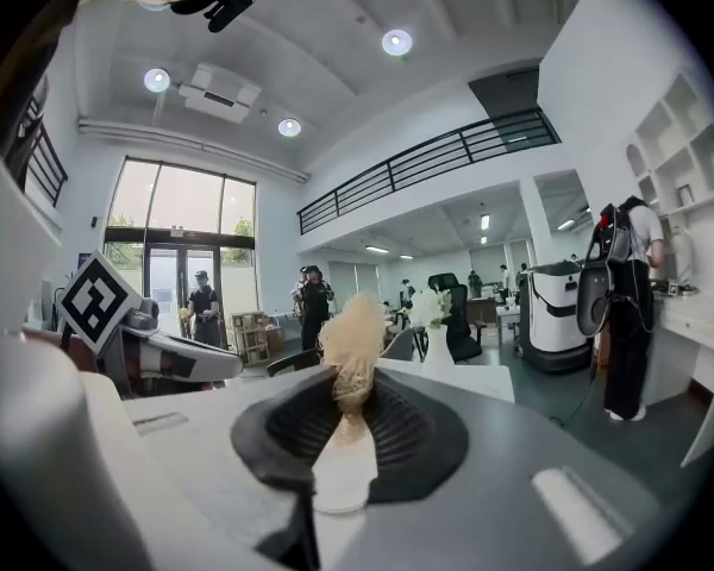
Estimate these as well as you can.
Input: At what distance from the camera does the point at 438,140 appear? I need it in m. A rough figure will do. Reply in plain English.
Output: Around 2.7 m.
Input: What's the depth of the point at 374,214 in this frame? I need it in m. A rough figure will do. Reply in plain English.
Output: It's 3.5 m away.
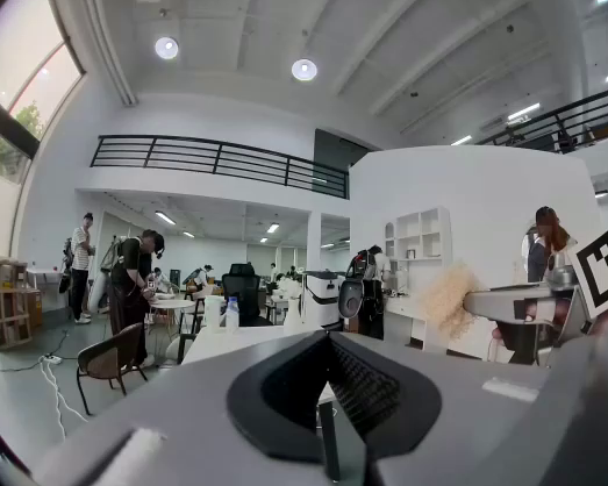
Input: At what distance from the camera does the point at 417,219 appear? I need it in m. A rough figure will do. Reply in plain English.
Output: Around 2.3 m.
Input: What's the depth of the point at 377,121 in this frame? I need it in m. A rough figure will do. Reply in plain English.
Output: It's 4.6 m away.
